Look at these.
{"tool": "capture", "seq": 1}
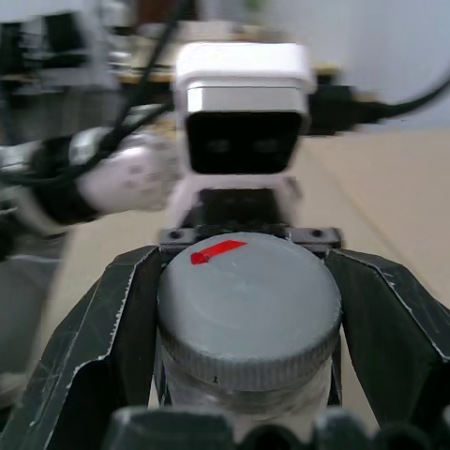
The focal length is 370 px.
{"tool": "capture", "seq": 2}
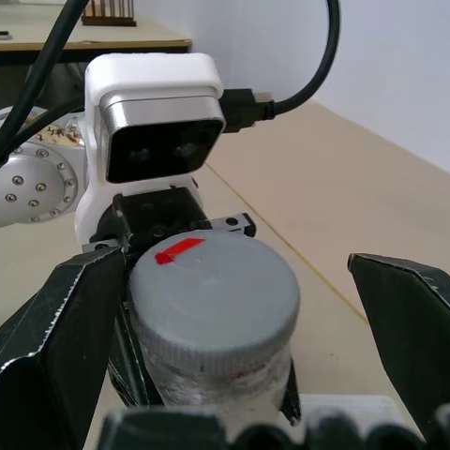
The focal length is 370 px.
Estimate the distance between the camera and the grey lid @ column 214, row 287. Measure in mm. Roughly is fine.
about 99 millimetres

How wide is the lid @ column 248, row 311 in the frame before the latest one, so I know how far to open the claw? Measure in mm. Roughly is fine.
about 42 millimetres

